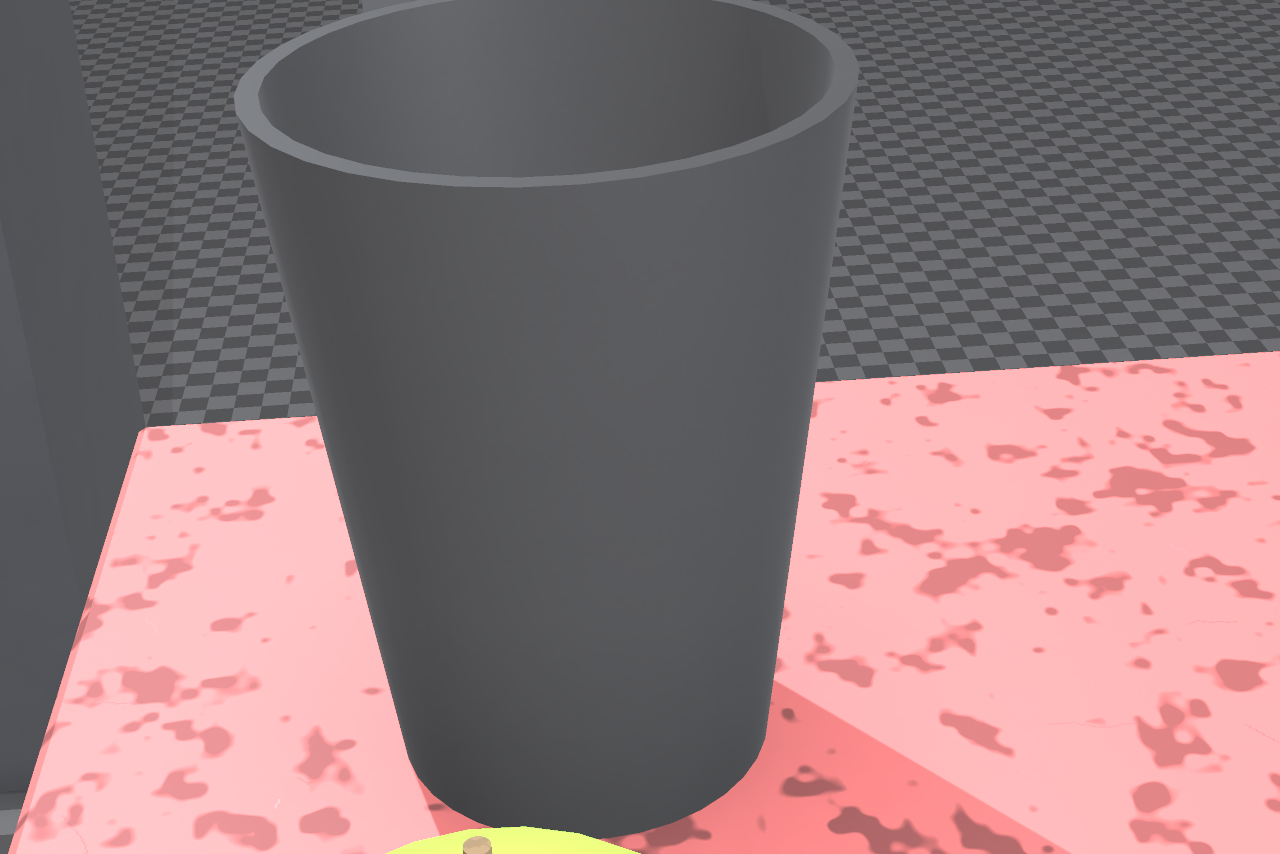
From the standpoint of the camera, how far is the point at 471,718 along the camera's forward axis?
262 mm

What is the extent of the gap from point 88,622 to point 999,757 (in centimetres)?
15.1

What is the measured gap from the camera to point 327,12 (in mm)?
3795

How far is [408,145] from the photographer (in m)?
0.278

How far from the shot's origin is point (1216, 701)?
29.4 centimetres

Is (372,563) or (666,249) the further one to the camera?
(372,563)

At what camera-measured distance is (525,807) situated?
0.882 feet

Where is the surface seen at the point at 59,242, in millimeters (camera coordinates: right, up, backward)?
(-492, 156, -1637)

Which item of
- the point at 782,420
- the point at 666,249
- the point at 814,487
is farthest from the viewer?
the point at 814,487

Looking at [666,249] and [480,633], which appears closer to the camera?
[666,249]

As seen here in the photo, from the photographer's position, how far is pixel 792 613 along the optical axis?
1.045ft

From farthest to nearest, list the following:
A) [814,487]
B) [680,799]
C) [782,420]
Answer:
[814,487], [680,799], [782,420]

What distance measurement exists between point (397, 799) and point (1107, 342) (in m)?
2.231

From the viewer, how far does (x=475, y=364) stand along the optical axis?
0.742 feet

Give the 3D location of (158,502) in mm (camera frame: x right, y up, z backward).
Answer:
(-89, -14, -357)

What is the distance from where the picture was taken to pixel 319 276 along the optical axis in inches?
9.11

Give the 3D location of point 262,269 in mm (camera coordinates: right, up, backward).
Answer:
(-529, 221, -2707)

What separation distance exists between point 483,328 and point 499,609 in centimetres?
4.3

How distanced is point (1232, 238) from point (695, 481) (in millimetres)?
2592

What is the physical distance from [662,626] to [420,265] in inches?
2.41

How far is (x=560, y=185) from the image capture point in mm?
212

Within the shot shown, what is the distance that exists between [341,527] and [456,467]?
116mm
